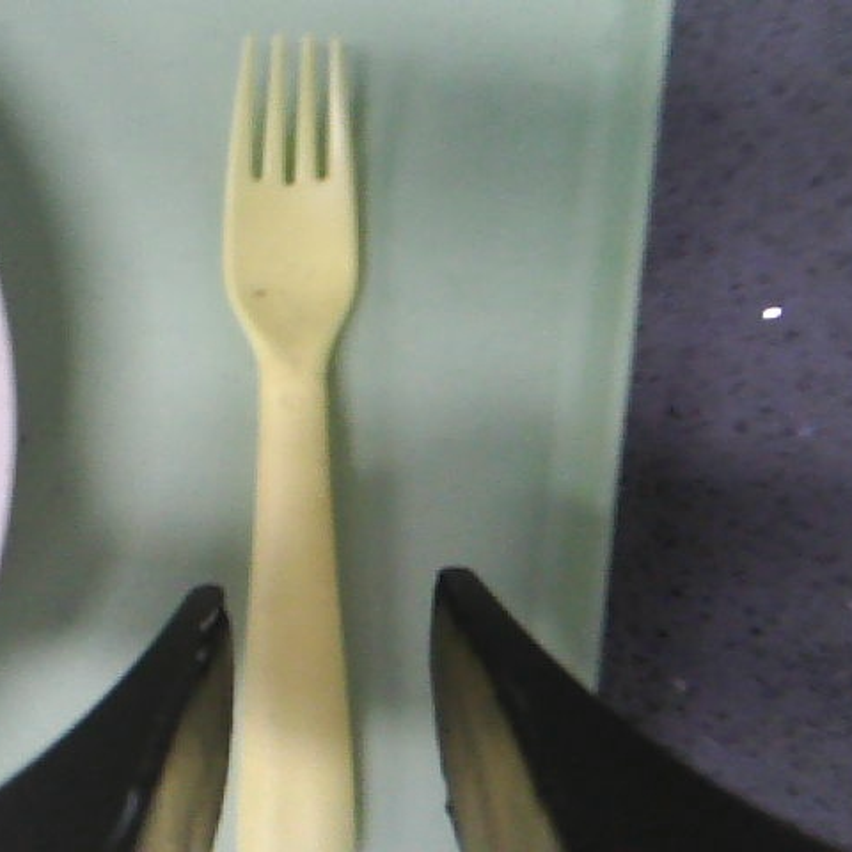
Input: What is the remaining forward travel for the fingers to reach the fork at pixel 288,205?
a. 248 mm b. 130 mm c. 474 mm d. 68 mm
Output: d
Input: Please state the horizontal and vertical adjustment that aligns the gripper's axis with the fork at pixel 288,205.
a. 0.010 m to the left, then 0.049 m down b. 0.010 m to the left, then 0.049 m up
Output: b
